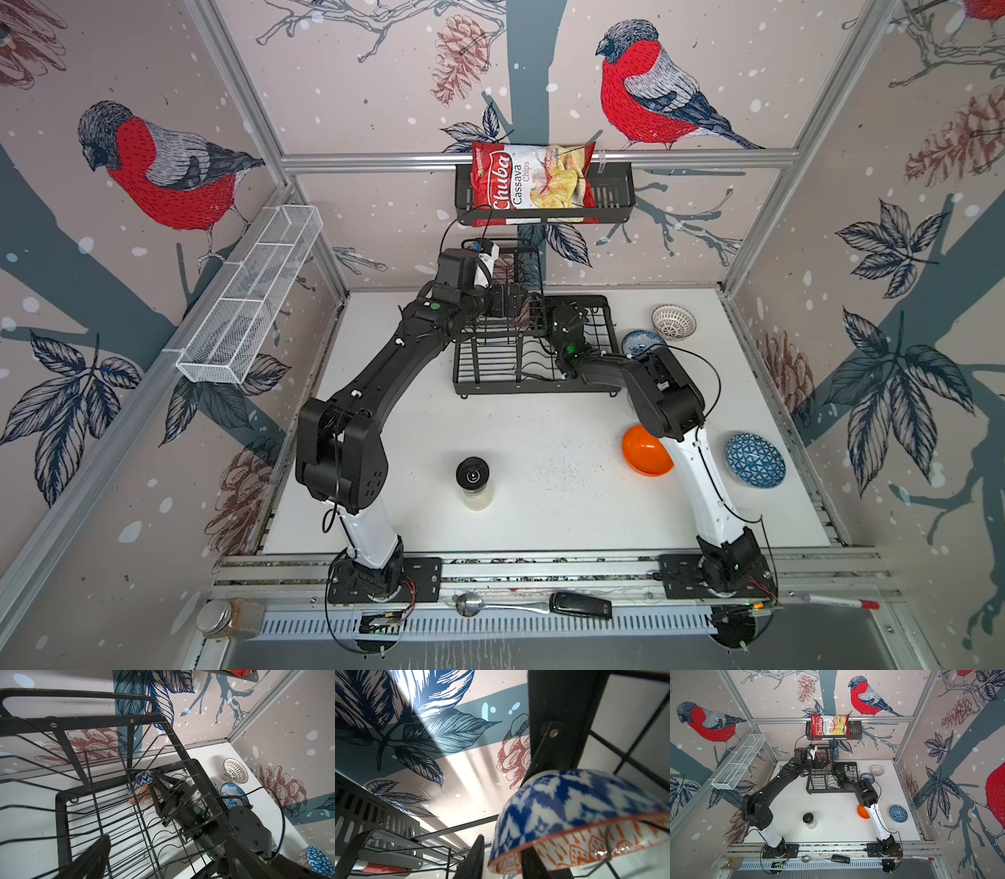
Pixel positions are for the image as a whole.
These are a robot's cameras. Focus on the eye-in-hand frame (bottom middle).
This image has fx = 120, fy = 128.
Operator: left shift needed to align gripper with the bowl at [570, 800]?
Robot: nope
